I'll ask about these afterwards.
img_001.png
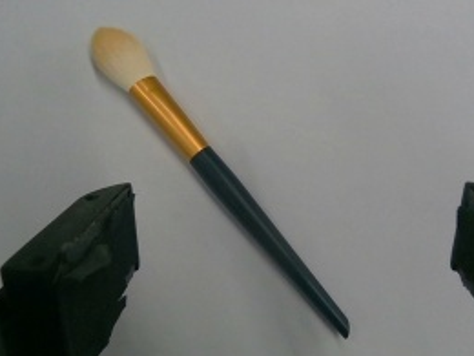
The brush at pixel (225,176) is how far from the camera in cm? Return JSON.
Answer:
{"answer_cm": 18.0}
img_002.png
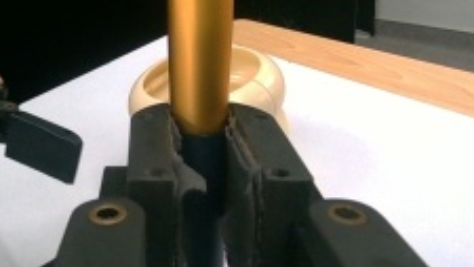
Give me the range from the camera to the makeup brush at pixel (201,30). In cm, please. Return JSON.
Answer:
{"answer_cm": 8.5}
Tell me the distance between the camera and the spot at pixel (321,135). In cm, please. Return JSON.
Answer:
{"answer_cm": 38.8}
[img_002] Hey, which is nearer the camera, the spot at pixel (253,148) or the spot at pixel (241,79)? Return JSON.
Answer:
{"answer": "spot at pixel (253,148)"}
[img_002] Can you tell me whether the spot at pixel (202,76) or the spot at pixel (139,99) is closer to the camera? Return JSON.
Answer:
{"answer": "spot at pixel (202,76)"}
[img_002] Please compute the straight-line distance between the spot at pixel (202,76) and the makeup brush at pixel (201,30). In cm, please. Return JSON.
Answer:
{"answer_cm": 0.9}
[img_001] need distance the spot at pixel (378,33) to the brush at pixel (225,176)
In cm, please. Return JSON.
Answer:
{"answer_cm": 12.8}
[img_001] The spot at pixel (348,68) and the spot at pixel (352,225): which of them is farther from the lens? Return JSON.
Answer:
{"answer": "spot at pixel (348,68)"}
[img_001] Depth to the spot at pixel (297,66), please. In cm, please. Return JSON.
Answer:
{"answer_cm": 21.3}
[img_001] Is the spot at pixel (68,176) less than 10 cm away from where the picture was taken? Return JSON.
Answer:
{"answer": false}
